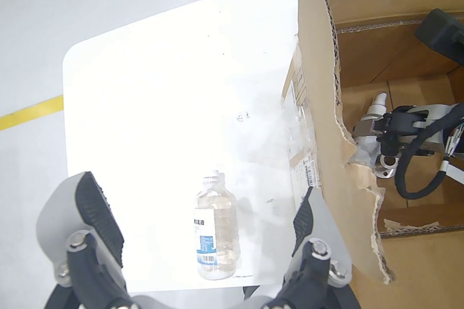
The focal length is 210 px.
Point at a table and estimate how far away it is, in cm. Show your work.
Pixel: (150, 99)
Opposite edges: (179, 7), (191, 289)
Size in the image = sqrt((191 - 179)**2 + (289 - 7)**2) = 282 px
Actual size ~ 60.2 cm
Distance from the camera = focal length * actual size / size in the image = 210 * 60.2 / 282 = 44.8 cm
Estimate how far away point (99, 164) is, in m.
0.46
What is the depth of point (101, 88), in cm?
47.8
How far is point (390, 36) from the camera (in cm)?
22.9
